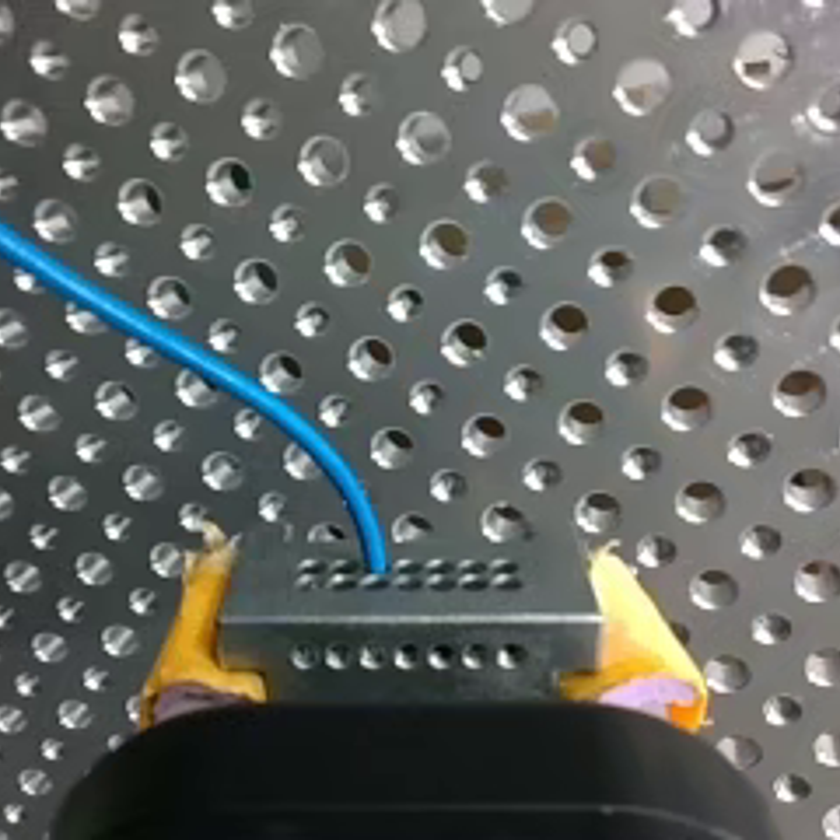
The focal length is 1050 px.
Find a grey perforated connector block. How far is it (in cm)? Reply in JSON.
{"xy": [463, 628], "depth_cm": 11.2}
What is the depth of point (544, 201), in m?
0.196
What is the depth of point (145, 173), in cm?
21.2
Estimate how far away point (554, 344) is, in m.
0.206
